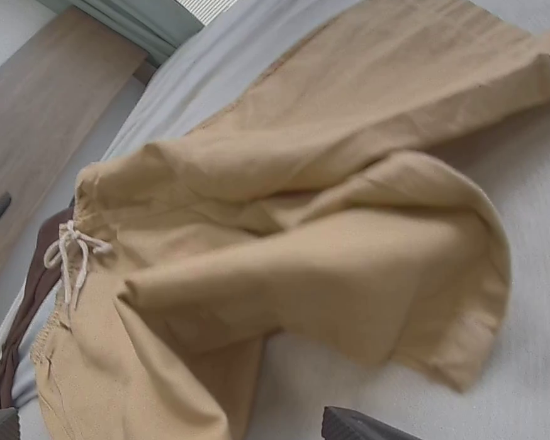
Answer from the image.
For this photo, is the point at (358, 374) or the point at (293, 24) closer to the camera? point at (358, 374)
How far away from the viewer does the point at (336, 104) sit? I need it in inches. Digits only. 9.1
What depth does the camera see the point at (92, 406) at? I need it in inches. Digits only. 7.8
For this image, determine the depth of the point at (269, 143). I need it in inches. Digits only. 6.4
